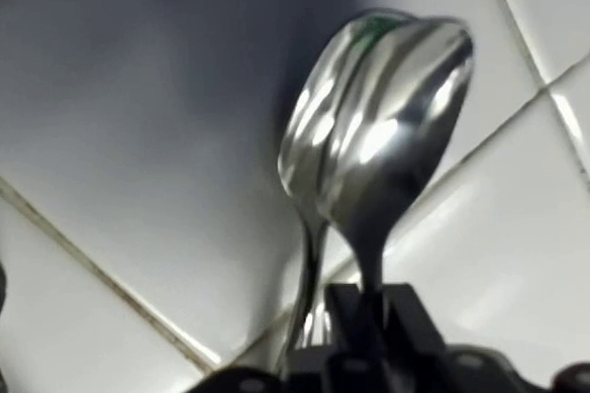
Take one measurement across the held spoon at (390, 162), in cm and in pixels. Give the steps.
Physical size ~ 2.2 cm
Edges: (330, 140), (432, 177)
Size in pixels = sqrt((432 - 330)**2 + (177 - 140)**2) = 109 px
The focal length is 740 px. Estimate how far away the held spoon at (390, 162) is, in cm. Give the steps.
Depth = focal length * physical size / size in pixels = 740 * 2.2 / 109 = 14.9 cm
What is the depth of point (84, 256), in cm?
16.5
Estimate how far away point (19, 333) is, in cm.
16.7
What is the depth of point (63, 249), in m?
0.162
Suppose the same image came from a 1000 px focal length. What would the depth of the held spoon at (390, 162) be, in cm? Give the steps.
Depth = focal length * physical size / size in pixels = 1000 * 2.2 / 109 = 20.2 cm
